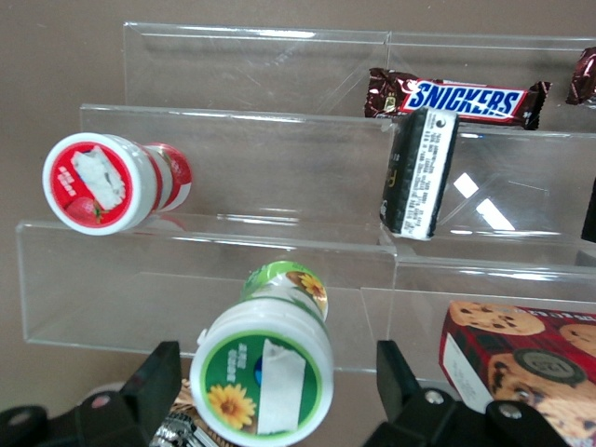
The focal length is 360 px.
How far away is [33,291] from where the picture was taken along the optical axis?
8.83 inches

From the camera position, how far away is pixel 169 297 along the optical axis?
231mm

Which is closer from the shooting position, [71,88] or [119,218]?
[119,218]

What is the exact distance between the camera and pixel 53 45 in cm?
34.3

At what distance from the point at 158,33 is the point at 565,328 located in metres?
0.388

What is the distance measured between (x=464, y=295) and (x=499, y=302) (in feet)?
0.066

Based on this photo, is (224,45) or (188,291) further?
(224,45)

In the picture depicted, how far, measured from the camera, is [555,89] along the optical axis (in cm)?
32.4

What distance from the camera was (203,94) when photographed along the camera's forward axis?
34.3cm

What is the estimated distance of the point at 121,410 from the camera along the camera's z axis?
0.095 metres

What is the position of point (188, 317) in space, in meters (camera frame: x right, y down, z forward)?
(-0.072, 0.059, 0.226)

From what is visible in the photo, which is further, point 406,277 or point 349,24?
point 349,24

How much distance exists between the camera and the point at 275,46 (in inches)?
13.05

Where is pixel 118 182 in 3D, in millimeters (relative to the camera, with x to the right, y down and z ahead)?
(-96, -22, 186)

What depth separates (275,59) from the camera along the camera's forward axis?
0.333 meters

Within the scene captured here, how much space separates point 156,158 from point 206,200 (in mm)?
136

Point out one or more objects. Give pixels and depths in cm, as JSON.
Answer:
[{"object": "green gum", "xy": [265, 372], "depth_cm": 13.0}, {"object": "red bottle", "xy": [102, 183], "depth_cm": 18.7}, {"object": "cookie box", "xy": [521, 358], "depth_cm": 14.7}]

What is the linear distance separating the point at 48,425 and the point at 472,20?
393 millimetres
